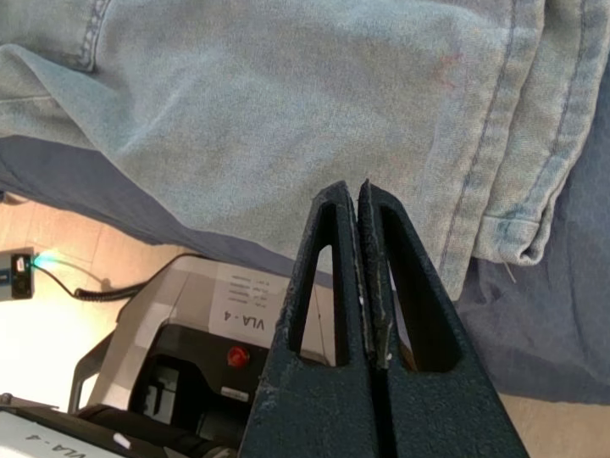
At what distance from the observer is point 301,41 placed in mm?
320

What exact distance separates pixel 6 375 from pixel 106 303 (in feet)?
1.174

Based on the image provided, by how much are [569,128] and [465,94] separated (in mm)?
59

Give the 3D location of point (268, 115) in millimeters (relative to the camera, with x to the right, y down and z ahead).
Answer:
(-21, -69, 328)

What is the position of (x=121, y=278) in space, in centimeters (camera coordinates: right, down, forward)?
(-39.8, 10.7, 118.8)

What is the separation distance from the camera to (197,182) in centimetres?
35.4

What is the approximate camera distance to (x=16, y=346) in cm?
130.1

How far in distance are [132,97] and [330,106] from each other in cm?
13.8

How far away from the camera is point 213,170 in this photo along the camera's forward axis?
0.348 meters

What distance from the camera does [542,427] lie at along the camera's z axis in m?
0.912

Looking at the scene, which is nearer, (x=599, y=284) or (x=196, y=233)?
(x=599, y=284)

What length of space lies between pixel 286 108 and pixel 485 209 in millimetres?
129

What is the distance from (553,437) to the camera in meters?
0.906

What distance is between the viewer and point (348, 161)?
12.45 inches

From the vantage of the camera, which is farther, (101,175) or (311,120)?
(101,175)

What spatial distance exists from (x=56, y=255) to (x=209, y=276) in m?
0.615

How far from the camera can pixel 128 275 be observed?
3.882 ft

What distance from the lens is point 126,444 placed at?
0.484 meters

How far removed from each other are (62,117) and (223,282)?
1.499ft

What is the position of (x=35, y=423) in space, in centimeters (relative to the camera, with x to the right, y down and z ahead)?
(-24.6, 17.7, 49.8)

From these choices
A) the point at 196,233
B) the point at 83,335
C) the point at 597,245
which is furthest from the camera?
the point at 83,335

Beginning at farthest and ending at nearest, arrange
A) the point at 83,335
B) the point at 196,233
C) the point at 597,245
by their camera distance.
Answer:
the point at 83,335
the point at 196,233
the point at 597,245

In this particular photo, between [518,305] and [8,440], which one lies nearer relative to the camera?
[518,305]
